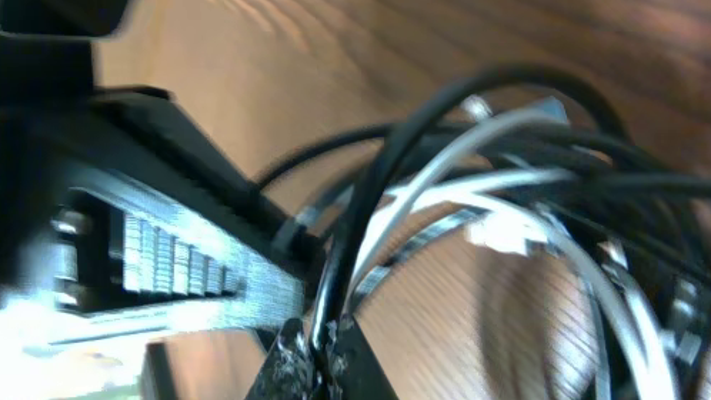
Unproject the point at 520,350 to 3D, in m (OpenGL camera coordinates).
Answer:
(0.053, -0.049, -0.155)

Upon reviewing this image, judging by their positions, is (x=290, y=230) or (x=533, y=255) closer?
(x=290, y=230)

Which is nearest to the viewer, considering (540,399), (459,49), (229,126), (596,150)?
(596,150)

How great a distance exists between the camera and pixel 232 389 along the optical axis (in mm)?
353

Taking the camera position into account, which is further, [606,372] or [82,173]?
[606,372]

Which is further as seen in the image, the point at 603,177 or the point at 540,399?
the point at 540,399

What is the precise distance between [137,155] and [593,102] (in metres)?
0.126

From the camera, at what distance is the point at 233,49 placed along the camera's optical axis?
0.399 meters

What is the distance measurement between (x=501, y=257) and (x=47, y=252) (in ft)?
0.451

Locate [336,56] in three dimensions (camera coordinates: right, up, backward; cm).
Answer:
(-1.1, 8.0, -25.7)

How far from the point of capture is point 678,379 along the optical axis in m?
0.120

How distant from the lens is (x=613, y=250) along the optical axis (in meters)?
0.127

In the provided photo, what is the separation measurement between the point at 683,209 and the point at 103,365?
1.131 metres

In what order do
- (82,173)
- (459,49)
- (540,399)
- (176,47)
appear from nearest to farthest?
1. (82,173)
2. (540,399)
3. (459,49)
4. (176,47)

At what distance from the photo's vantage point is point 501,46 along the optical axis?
6.62 inches

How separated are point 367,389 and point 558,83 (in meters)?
0.119

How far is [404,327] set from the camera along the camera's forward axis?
0.200 m

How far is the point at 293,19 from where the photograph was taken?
0.996ft

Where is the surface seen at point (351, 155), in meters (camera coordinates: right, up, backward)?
(-0.002, 0.023, -0.241)

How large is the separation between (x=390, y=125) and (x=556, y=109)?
0.262ft

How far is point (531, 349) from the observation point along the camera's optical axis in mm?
152

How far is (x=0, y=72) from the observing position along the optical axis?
0.336 ft

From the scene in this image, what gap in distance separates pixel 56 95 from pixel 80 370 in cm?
106.1
